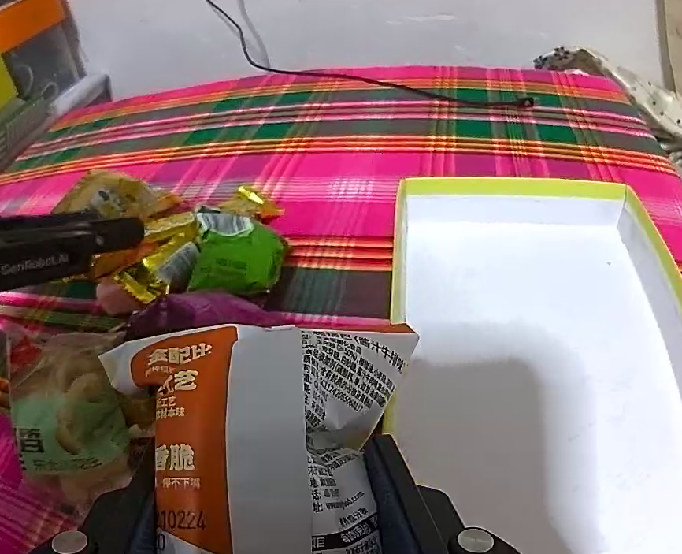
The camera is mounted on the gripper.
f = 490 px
How far is pixel x=301, y=500 from where the picture was taken? Reply in plain English.
That's 8.5 cm.
Estimate the camera's range to pixel x=33, y=544. Reply in plain English.
Roughly 17.5 cm from the viewpoint.
For my depth test, please say which of pixel x=416, y=171 and pixel x=29, y=383 is the farther object. Reply in plain English.
Pixel x=416, y=171 is deeper.
